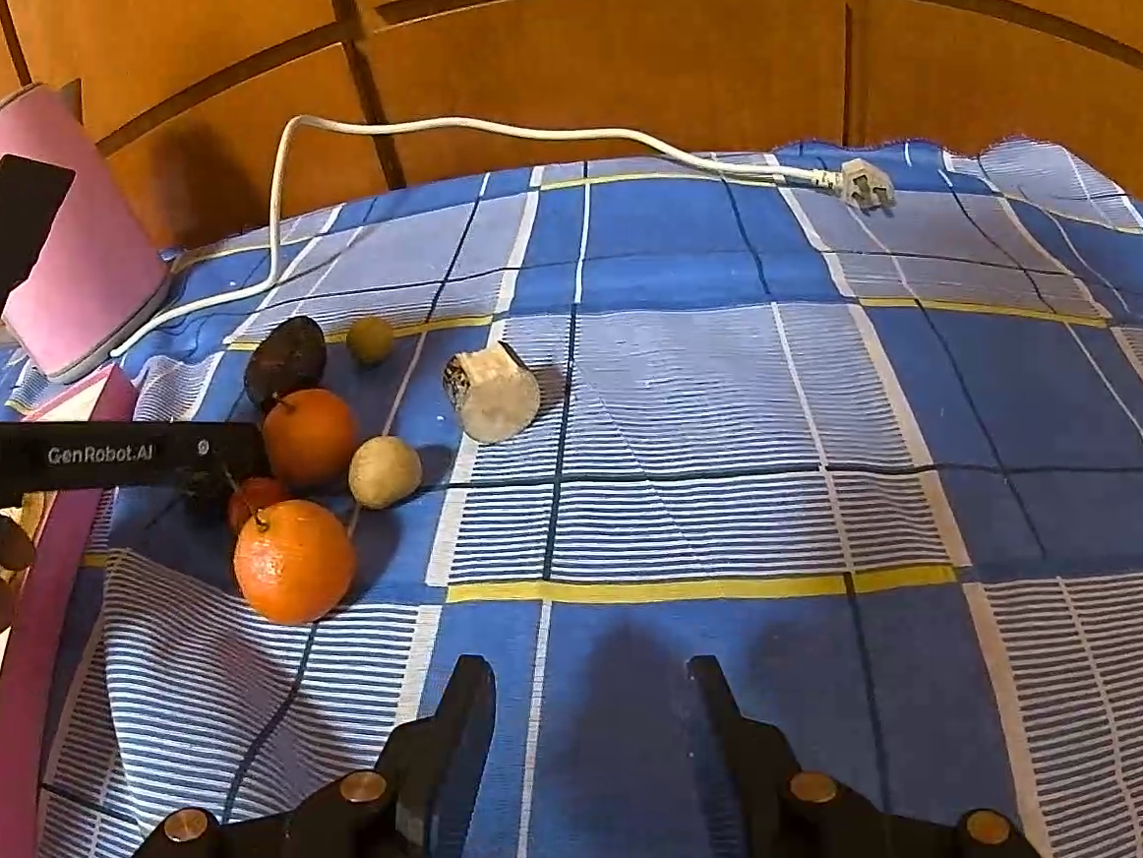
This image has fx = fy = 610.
| further back: the plug at x=871, y=195 or the cut pale chunk at x=492, y=395 | The plug |
| the cut pale chunk at x=492, y=395 grasp width | 32 millimeters |
| Distance (the cut pale chunk at x=492, y=395, the plug at x=871, y=195) | 285 millimeters |
